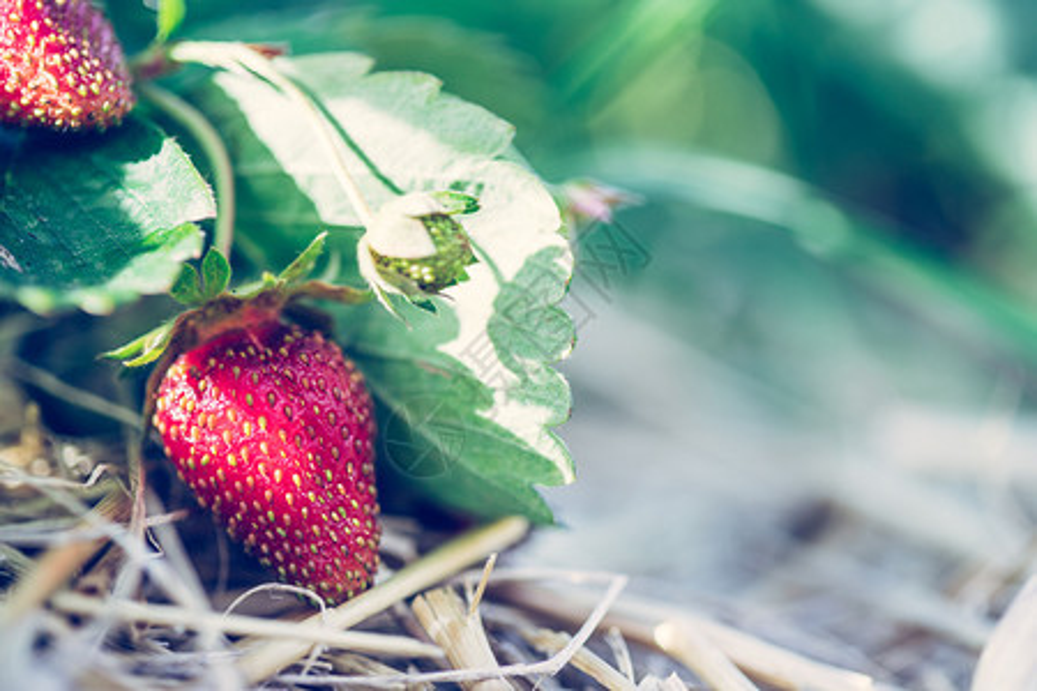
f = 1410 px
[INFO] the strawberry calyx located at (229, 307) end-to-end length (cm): 3
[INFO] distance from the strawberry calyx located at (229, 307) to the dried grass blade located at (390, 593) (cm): 4
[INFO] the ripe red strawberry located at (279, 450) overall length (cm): 3
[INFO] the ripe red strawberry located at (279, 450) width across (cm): 2
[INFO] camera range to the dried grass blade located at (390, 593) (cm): 17
